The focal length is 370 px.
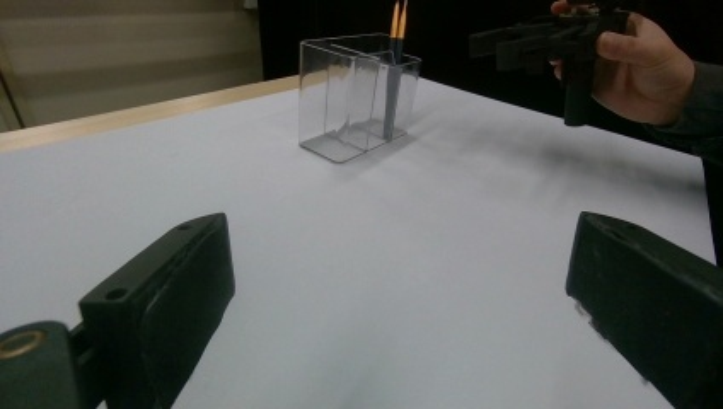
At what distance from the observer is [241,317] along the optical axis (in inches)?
7.84

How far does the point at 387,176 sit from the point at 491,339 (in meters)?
0.183

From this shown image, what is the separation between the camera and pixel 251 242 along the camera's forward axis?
0.250 m

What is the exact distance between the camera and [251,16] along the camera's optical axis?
1690 mm

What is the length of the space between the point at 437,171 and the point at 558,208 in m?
0.115

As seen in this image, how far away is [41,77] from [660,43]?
1.549m

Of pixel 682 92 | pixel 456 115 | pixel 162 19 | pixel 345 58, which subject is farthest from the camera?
pixel 162 19

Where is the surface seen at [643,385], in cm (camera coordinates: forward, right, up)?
(19.3, 14.8, -9.5)

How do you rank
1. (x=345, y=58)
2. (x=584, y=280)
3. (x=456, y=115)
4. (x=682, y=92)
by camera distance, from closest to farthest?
1. (x=584, y=280)
2. (x=345, y=58)
3. (x=682, y=92)
4. (x=456, y=115)

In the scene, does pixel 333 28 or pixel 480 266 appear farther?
pixel 333 28

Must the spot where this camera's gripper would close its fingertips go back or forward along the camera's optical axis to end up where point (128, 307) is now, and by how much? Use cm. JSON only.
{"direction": "back", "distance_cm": 5.7}

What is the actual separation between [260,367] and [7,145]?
1.200 ft

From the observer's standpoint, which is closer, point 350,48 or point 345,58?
point 345,58

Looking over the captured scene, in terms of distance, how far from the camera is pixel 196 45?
5.012 ft

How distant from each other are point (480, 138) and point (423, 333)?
31.1 cm

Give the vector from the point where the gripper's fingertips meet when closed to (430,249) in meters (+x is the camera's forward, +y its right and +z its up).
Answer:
(0.152, 0.040, -0.025)

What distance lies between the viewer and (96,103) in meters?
1.316

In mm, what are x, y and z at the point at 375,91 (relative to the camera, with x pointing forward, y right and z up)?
(349, 13, 108)

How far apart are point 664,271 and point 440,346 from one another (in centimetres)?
14.2

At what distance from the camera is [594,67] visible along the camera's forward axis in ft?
1.204

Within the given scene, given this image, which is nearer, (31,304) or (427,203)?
(31,304)

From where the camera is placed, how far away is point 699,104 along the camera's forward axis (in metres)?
0.339

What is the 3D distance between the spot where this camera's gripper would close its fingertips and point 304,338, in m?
0.109

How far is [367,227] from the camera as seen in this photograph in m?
0.279

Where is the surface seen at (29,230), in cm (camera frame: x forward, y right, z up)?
(23.4, -21.2, -1.6)

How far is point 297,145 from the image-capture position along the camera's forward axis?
1.248ft

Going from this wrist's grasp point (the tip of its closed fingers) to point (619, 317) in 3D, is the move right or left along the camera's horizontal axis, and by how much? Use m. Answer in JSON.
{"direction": "right", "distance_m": 0.049}
